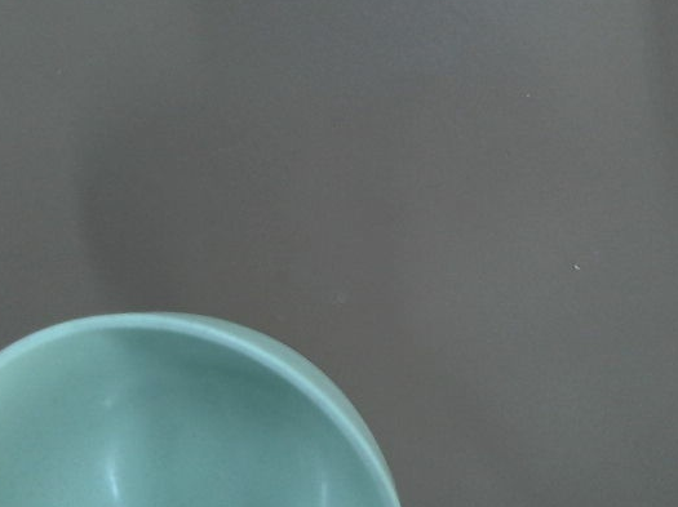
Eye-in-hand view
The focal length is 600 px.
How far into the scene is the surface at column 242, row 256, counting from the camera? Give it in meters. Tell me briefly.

The surface at column 242, row 256 sits about 0.330 metres away.

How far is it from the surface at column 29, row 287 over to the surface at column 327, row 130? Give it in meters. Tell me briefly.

Looks like 0.194 metres.

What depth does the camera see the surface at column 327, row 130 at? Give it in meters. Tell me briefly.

Roughly 0.318 metres from the viewpoint.

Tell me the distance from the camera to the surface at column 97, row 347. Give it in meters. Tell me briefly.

I'd estimate 0.189 metres.

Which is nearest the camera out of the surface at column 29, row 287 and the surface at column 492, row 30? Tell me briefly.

That's the surface at column 492, row 30.

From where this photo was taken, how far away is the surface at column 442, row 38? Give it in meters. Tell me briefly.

0.306 metres from the camera.

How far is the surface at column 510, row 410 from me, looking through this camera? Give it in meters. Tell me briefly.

That's 0.318 metres.

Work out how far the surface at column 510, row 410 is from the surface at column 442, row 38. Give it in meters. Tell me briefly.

The distance is about 0.200 metres.

